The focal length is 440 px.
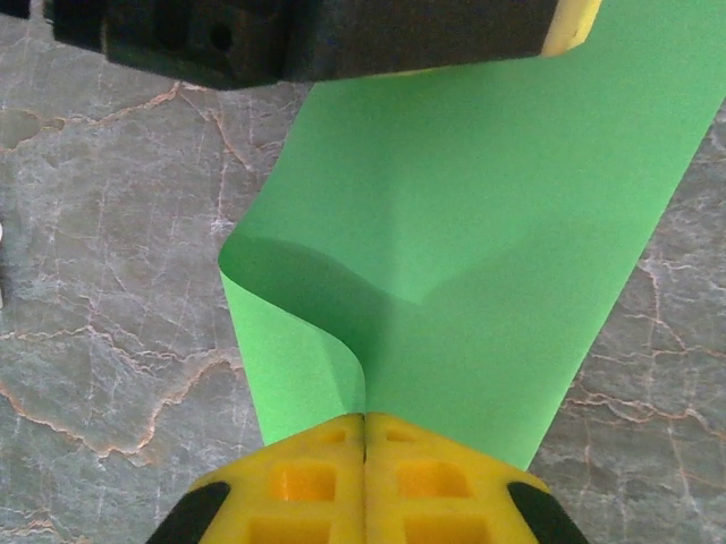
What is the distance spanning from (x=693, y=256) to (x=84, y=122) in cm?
19.7

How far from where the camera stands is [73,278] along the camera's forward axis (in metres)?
0.16

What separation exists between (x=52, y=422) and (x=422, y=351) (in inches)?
5.36

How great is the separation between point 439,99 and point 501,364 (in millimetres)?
70

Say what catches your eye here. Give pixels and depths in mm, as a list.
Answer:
- sheet (488,227): 110 mm

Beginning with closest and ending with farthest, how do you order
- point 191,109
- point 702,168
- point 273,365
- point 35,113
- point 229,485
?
point 229,485
point 702,168
point 273,365
point 191,109
point 35,113

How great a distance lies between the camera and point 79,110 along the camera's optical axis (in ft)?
0.54

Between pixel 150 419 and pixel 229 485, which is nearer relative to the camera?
pixel 229 485

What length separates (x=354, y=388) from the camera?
11.4 centimetres

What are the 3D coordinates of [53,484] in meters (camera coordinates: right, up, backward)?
(-0.109, -0.075, -0.152)

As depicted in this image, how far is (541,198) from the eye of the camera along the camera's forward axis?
0.11 meters

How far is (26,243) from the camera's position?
0.551 ft

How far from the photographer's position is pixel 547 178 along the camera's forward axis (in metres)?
0.11

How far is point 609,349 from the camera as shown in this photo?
0.331 feet

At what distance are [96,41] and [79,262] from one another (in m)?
0.12

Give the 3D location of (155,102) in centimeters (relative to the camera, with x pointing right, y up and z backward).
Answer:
(-7.4, 5.8, -15.3)

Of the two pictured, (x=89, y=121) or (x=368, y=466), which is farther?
(x=89, y=121)

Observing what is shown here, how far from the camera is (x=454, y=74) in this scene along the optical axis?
0.12 metres
